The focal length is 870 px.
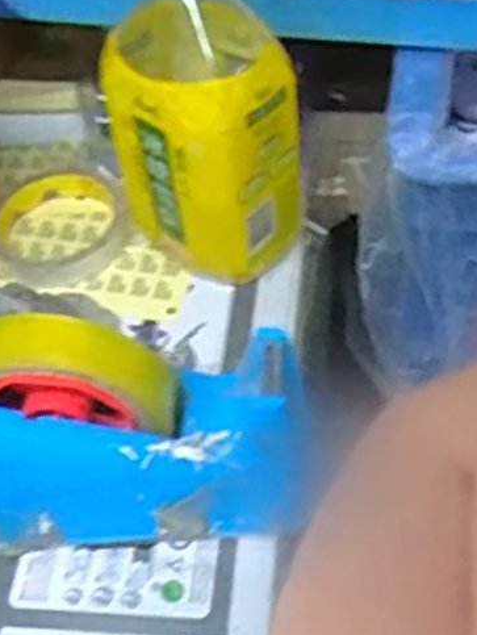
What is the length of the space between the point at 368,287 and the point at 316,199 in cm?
7.8

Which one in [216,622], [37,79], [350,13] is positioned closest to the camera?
[216,622]

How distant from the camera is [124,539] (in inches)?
16.86

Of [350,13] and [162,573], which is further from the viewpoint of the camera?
[350,13]

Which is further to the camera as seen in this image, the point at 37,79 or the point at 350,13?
the point at 37,79

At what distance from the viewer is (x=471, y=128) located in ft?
2.084

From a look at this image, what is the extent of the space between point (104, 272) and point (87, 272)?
0.011 m

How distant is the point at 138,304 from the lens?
537 mm

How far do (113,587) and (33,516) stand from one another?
0.171 feet

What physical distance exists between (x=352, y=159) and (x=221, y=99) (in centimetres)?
20.2

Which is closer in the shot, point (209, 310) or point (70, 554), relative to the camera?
point (70, 554)

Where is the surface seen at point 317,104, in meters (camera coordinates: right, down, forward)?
(0.058, -0.157, 0.651)

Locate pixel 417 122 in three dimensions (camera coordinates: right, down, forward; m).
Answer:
(0.097, -0.105, 0.474)

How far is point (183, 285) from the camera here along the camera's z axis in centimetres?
54.8

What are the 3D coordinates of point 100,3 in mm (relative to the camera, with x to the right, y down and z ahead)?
(-80, -182, 519)

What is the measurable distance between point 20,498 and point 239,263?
7.41 inches

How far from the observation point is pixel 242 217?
48.9 centimetres

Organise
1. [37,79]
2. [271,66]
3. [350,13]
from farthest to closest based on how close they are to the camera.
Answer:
1. [37,79]
2. [350,13]
3. [271,66]

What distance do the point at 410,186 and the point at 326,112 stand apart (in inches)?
8.30

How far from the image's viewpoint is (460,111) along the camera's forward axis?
2.044 feet

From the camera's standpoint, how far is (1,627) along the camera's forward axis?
0.410 meters

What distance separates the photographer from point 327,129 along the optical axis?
0.644 meters

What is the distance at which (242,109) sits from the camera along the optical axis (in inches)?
17.51
